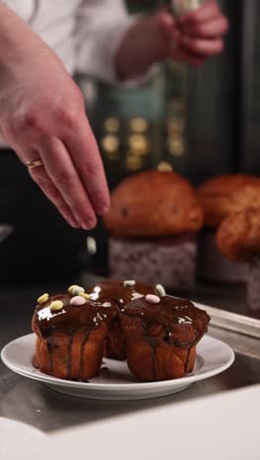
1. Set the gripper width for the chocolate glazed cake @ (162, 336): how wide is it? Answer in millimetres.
74 mm.
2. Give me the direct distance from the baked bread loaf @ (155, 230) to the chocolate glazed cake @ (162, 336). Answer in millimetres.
352 mm.
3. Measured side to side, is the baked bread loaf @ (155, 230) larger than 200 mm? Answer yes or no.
No.
